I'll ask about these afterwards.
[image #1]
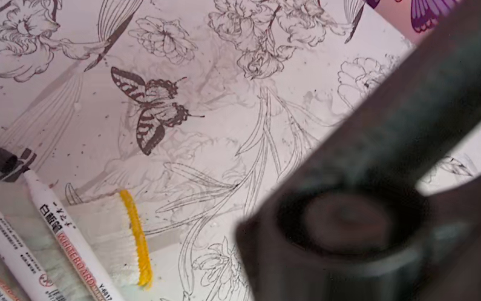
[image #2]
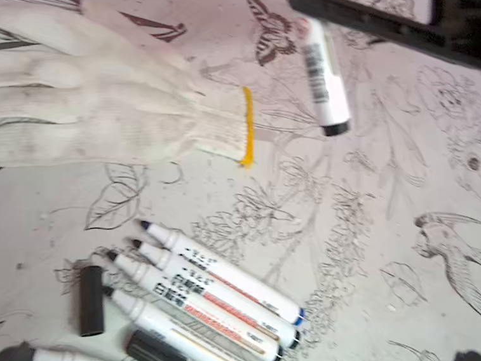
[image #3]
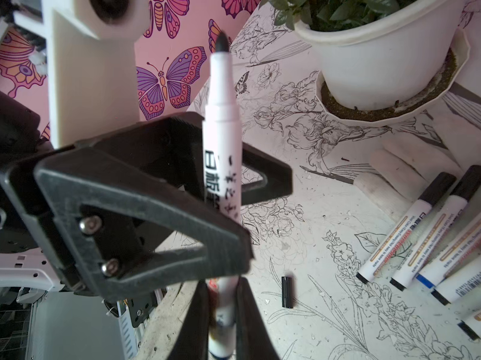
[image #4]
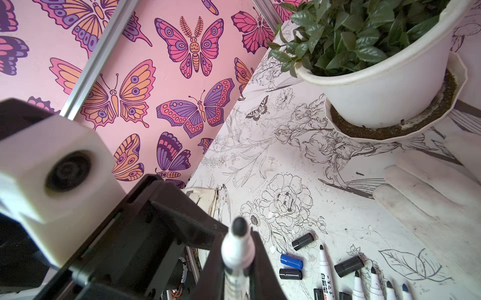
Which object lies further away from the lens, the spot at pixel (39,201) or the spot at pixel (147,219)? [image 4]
spot at pixel (147,219)
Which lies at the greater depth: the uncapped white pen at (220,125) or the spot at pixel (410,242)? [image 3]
spot at pixel (410,242)
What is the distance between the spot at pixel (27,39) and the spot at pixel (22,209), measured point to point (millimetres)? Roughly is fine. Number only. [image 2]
116
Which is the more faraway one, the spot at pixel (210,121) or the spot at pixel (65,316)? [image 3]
spot at pixel (65,316)
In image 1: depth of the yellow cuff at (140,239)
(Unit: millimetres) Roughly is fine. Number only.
311
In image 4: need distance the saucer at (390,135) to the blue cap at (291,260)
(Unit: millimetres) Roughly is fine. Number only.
234
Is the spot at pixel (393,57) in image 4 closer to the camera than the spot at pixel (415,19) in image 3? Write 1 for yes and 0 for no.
1
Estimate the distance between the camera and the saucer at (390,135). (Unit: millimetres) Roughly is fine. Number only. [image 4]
250
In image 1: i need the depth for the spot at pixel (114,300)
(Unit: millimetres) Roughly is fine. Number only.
277
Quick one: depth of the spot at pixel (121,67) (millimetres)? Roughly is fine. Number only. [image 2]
316
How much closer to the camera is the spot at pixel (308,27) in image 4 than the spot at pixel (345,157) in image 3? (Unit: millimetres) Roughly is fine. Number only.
121
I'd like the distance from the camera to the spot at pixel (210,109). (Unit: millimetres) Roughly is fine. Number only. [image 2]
337
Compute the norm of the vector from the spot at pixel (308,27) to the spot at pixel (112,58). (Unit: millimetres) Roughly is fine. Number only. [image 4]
521
